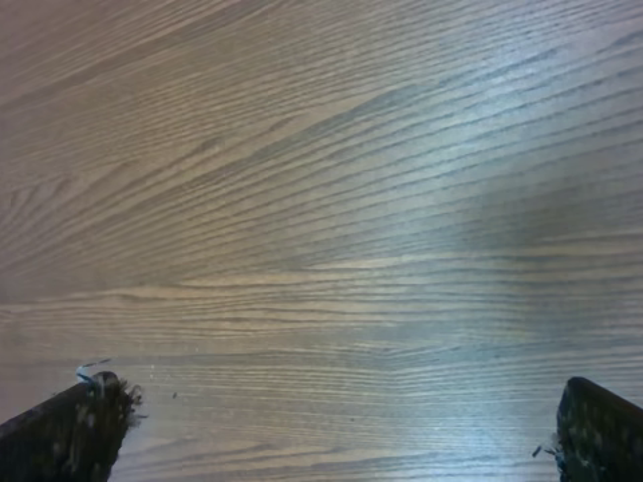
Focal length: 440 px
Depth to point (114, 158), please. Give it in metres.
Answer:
0.424
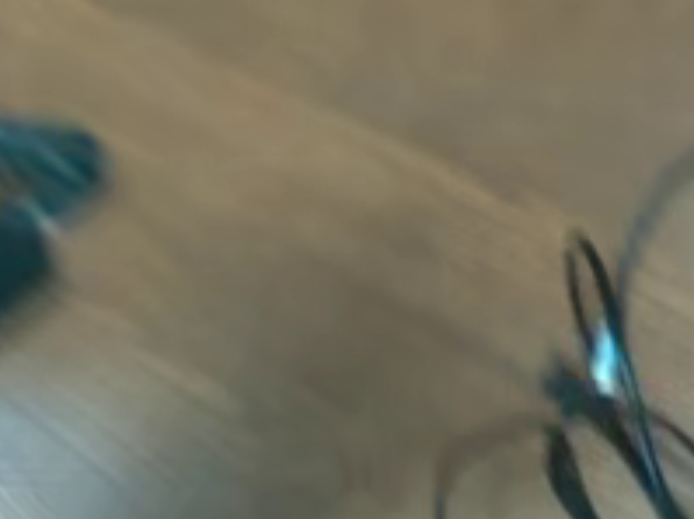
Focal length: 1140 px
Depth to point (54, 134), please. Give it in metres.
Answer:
0.274
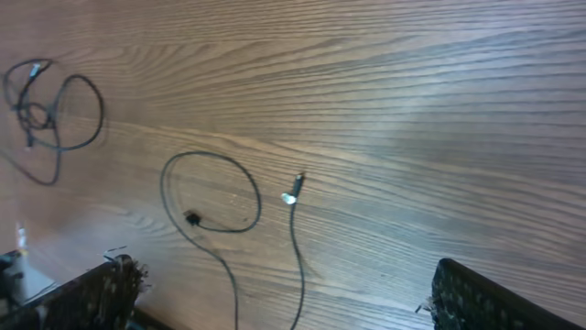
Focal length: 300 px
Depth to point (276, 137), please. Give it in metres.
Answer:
0.372
